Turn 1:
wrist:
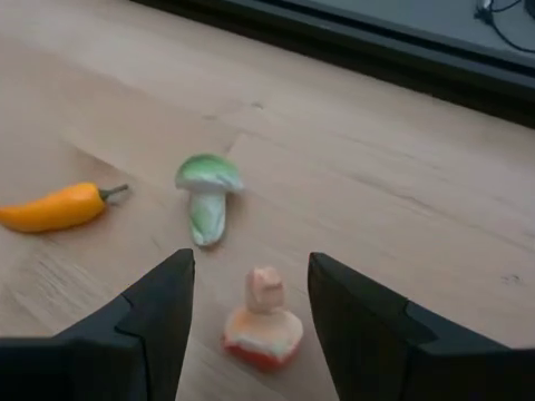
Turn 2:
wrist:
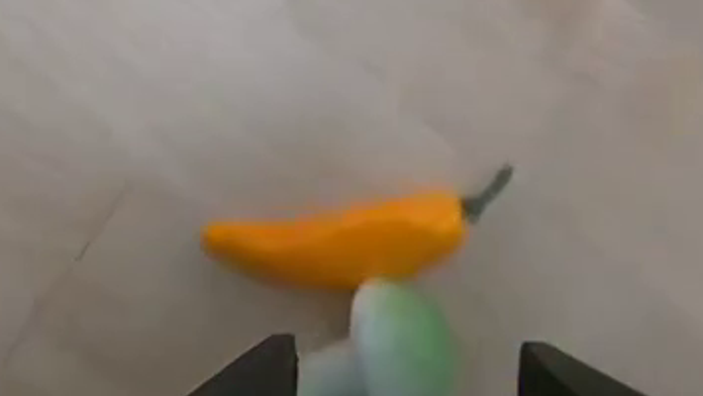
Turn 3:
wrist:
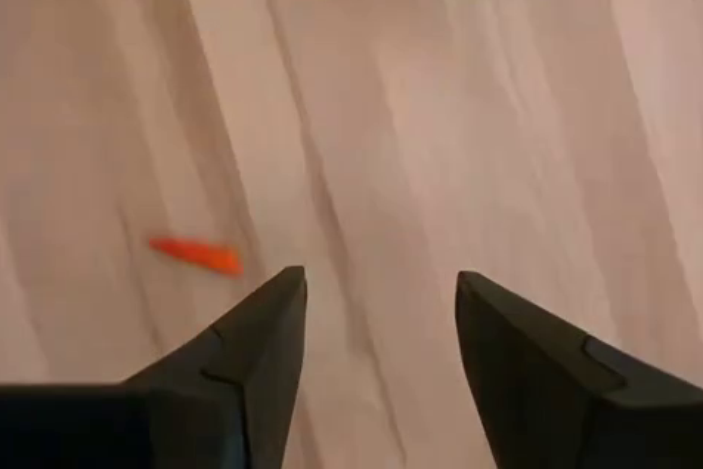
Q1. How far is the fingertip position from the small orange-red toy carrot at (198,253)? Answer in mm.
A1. I'd put it at 183 millimetres.

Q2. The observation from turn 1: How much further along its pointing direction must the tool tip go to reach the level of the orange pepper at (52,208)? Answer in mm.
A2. Approx. 49 millimetres.

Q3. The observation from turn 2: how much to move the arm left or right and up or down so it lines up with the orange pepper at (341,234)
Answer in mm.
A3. Needs 13 millimetres to the left and 15 millimetres up to point at the orange pepper at (341,234).

